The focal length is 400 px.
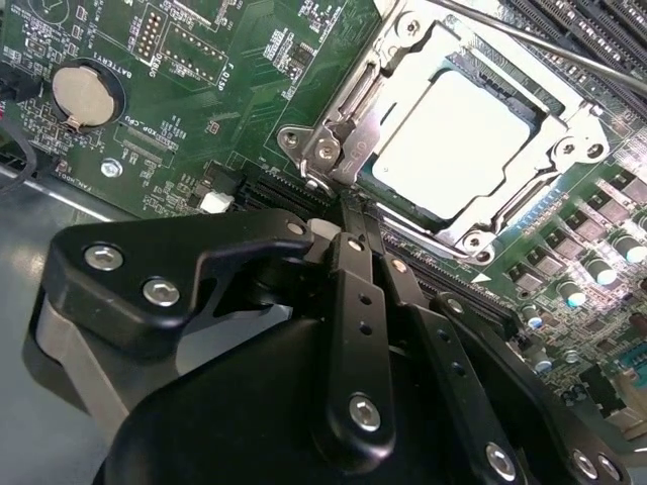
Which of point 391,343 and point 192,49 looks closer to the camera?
point 391,343

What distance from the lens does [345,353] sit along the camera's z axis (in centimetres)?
7.4

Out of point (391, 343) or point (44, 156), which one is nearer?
point (391, 343)

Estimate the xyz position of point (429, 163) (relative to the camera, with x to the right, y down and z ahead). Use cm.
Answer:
(3.7, -2.7, 13.9)

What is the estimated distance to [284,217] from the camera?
0.114m

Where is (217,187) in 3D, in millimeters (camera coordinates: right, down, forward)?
(-35, -18, 136)

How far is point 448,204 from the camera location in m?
0.148

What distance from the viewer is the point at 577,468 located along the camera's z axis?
75 millimetres

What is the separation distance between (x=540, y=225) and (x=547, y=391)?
8.4 centimetres

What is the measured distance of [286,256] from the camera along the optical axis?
0.350 feet

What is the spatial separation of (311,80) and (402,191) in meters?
0.050

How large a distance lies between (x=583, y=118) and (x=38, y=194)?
19.6 cm

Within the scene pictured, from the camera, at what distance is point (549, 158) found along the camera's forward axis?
0.465ft

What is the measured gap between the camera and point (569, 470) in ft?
0.243

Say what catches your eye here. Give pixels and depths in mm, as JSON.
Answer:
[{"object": "cpu cover", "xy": [561, 141], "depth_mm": 135}]

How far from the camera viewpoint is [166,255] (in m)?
0.079

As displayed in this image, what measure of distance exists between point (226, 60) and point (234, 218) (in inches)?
2.40

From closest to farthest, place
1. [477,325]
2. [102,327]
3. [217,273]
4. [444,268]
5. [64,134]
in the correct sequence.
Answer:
[102,327]
[217,273]
[477,325]
[64,134]
[444,268]
